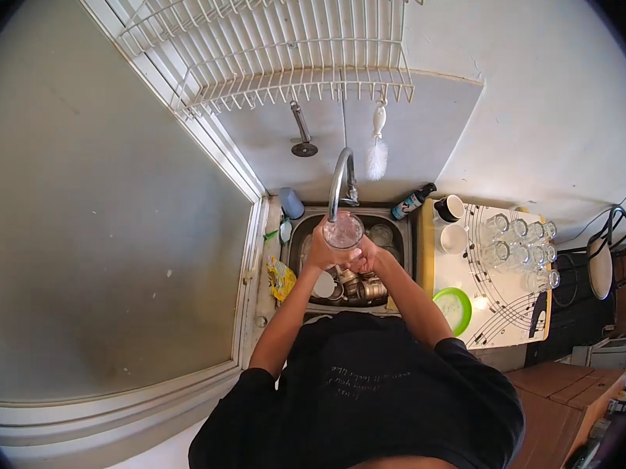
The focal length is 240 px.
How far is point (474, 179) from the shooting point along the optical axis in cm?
67.4

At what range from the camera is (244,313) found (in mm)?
753

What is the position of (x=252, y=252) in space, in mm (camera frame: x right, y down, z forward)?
(-207, 62, 809)

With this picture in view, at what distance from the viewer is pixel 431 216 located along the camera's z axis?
73.6 centimetres

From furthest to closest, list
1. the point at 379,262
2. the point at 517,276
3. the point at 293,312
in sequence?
1. the point at 517,276
2. the point at 379,262
3. the point at 293,312

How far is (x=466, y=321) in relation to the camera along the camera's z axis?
585 millimetres

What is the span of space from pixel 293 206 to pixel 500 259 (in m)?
0.728

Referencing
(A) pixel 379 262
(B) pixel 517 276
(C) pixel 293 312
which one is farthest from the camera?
(B) pixel 517 276

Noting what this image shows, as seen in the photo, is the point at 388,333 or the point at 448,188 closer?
the point at 388,333

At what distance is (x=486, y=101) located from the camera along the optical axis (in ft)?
1.183

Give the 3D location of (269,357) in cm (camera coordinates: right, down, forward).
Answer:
(-8.5, 24.3, 42.5)

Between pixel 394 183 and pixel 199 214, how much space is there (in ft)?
1.952

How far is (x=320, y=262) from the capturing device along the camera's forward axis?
0.526 metres

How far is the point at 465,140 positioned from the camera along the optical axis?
0.514 meters

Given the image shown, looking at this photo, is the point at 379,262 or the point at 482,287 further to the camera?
the point at 482,287

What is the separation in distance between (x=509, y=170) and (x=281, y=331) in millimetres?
911

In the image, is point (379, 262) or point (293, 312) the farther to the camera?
point (379, 262)

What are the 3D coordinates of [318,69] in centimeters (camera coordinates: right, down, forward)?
(1.2, -30.8, 37.0)

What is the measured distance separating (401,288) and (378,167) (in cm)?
28.3

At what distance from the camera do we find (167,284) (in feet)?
1.472

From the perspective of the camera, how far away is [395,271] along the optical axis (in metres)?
0.528

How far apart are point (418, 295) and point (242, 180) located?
0.584m

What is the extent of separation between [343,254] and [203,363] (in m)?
0.462
